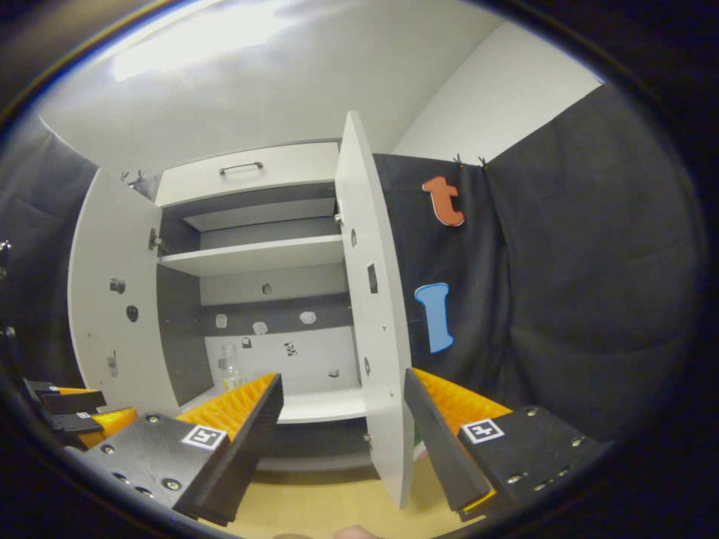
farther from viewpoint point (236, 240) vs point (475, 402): Point (236, 240).
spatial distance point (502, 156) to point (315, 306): 1.243 m.
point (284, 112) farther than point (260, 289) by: 0.818 m.
